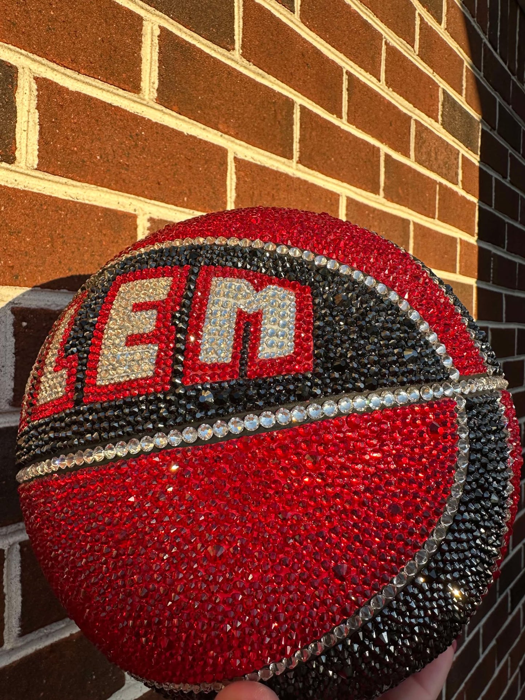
So how far away from us is the red brick at (126, 151) in this picture?
about 0.669m
